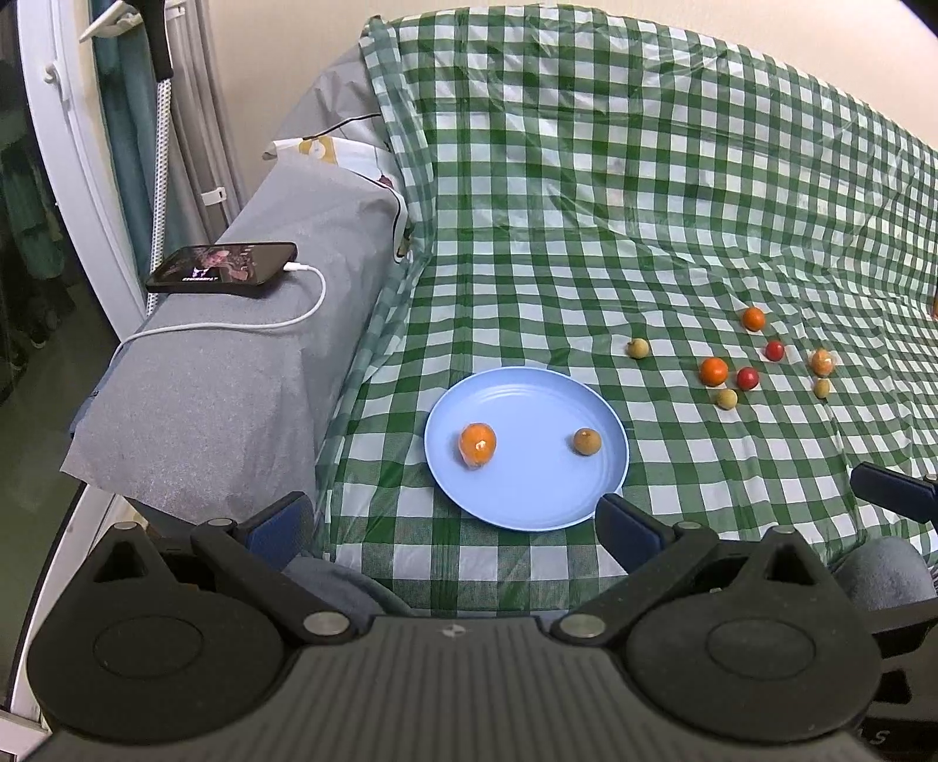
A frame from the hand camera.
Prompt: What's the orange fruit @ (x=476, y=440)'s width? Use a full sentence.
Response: The estimated width of the orange fruit @ (x=476, y=440) is 3.4 cm.

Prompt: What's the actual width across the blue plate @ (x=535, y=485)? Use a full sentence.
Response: The estimated width of the blue plate @ (x=535, y=485) is 19.5 cm.

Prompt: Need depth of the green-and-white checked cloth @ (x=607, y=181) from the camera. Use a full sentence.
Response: The camera sees the green-and-white checked cloth @ (x=607, y=181) at a depth of 65.8 cm.

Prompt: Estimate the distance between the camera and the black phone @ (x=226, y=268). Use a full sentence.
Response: Seen from the camera, the black phone @ (x=226, y=268) lies at a depth of 35.6 cm.

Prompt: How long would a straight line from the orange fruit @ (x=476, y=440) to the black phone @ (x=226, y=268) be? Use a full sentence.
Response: The distance from the orange fruit @ (x=476, y=440) to the black phone @ (x=226, y=268) is 28.5 cm.

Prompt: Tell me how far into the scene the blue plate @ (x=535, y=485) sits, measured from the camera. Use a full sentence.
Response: The estimated depth of the blue plate @ (x=535, y=485) from the camera is 39.1 cm.

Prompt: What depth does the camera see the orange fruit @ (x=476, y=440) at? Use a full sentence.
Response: The distance from the camera to the orange fruit @ (x=476, y=440) is 39.5 cm.

